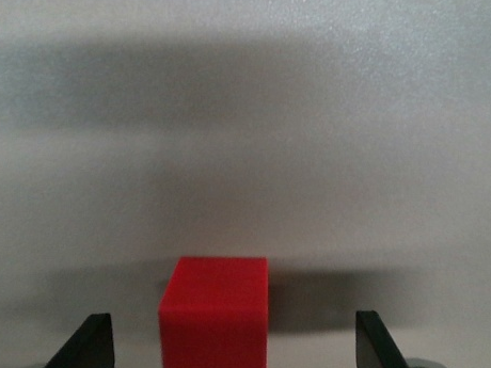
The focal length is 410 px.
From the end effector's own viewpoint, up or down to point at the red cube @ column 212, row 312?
up

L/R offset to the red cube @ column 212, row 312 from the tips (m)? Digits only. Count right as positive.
-0.005

